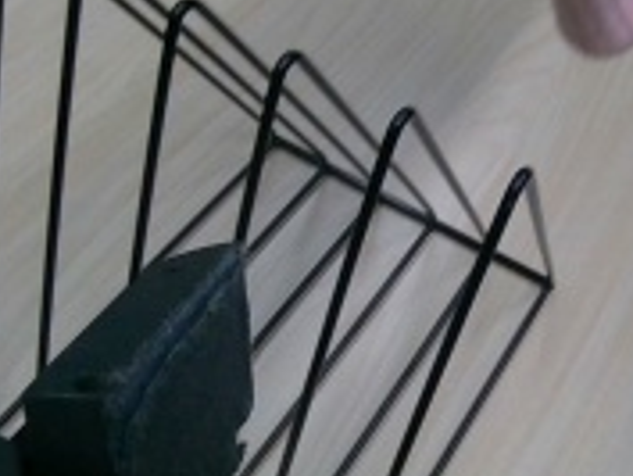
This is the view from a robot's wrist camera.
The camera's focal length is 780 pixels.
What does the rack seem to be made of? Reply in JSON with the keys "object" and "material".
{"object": "rack", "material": "metal wire"}
What's the depth to the rack at <284, 298>? Answer in centimetres. Use a full sentence.
The depth of the rack at <284, 298> is 36.0 centimetres.
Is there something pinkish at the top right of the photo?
Yes, at the top right.
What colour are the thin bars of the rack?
The bars of the rack are black.
